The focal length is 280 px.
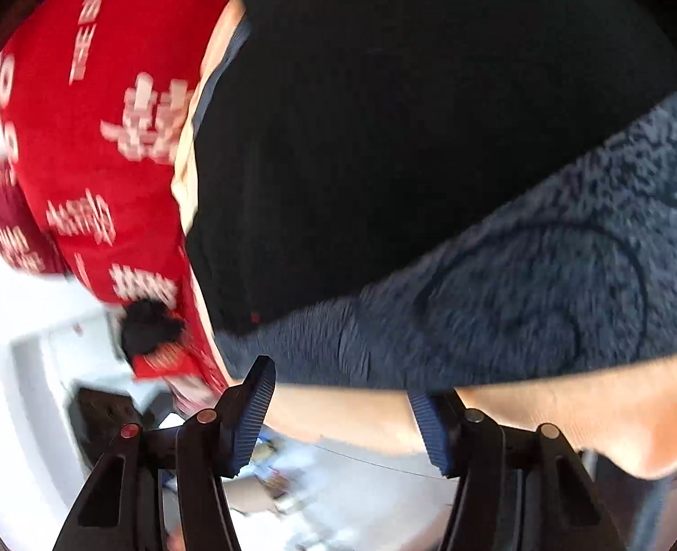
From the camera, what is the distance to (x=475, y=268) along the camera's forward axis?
0.283ft

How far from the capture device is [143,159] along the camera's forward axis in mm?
393

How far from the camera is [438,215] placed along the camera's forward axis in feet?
0.321

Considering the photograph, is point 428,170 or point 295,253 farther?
point 295,253

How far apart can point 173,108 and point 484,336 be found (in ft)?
1.607

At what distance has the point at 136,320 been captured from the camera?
3.376 ft

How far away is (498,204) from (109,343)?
3859 millimetres

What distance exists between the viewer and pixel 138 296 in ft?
3.294

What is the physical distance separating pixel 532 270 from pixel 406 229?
0.171 feet

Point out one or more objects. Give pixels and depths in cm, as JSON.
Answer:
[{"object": "pants", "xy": [391, 141], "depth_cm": 10.5}, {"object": "waistband", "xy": [549, 290], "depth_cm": 6.9}]

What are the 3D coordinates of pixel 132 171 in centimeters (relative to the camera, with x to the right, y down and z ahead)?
(-40.4, -21.2, 40.8)

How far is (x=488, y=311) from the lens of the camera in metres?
0.084

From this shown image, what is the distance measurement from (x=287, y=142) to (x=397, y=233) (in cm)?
8.5

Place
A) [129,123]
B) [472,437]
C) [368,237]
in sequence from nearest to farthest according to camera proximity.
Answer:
1. [472,437]
2. [368,237]
3. [129,123]

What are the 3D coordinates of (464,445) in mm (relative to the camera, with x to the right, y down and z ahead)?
(35, 46, 61)

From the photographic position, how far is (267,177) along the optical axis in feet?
0.515

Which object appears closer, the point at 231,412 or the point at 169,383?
the point at 231,412

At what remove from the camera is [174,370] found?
1.087 m
